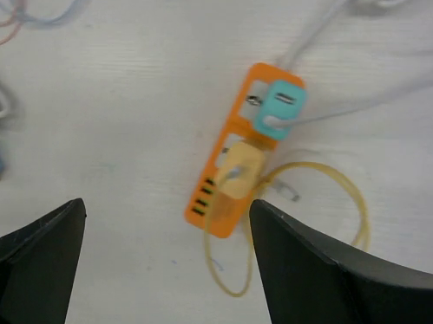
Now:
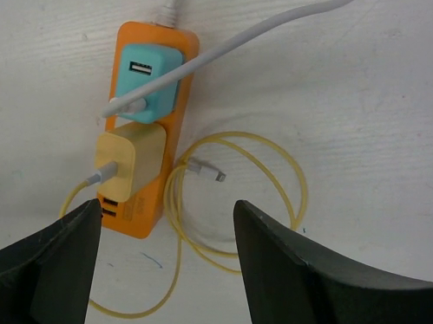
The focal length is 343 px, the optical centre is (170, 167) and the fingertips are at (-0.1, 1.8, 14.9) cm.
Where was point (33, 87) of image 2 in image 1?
[148, 98]
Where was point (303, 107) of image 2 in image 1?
[376, 153]
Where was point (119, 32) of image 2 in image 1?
[250, 69]
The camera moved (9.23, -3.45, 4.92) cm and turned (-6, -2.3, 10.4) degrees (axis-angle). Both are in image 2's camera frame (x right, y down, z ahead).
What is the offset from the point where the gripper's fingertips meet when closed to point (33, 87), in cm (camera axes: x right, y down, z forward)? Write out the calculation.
In image 1: (148, 98)
Lens distortion: small
Corrected for the turn = (148, 98) rotated by (6, 2.3, -10.4) degrees = (146, 64)
Disparity in x = 146 − 33 = 113 px
Pixels from centre = 146 − 170 = -24 px
Depth = (focal length × move right − pixels from centre × move ahead) ÷ disparity = (343 × 9.23 − (-24) × 4.92) ÷ 113 = (3165.89 − (-118.08)) ÷ 113 = 3283.97 ÷ 113 = 29.1 cm
Right of the camera = (x − centre x) × depth ÷ focal length = (33 − 170) × 29.1 ÷ 343 = -11.6 cm
Down from the camera = (y − centre y) × depth ÷ focal length = (87 − 167) × 29.1 ÷ 343 = -6.8 cm
From the fingertips = (right, down, depth) − fingertips = (-11.6, -6.8, 29.1) − (-0.1, 1.8, 14.9) = (-11.5, -8.6, 14.2) cm
If I closed now, would that point be between the fingertips? no
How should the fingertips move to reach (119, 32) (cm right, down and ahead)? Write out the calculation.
In image 1: (250, 69)
Lens distortion: small
Corrected for the turn = (250, 69) rotated by (6, 2.3, -10.4) degrees = (245, 13)
Disparity in x = 245 − 119 = 126 px
Pixels from centre = 245 − 170 = 75 px
Depth = (focal length × move right − pixels from centre × move ahead) ÷ disparity = (343 × 9.23 − 75 × 4.92) ÷ 126 = (3165.89 − 369) ÷ 126 = 2796.89 ÷ 126 = 22.2 cm
Right of the camera = (x − centre x) × depth ÷ focal length = (119 − 170) × 22.2 ÷ 343 = -3.3 cm
Down from the camera = (y − centre y) × depth ÷ focal length = (32 − 167) × 22.2 ÷ 343 = -8.7 cm
From the fingertips = (right, down, depth) − fingertips = (-3.3, -8.7, 22.2) − (-0.1, 1.8, 14.9) = (-3.2, -10.5, 7.3) cm
If I closed now, would that point be between the fingertips? no
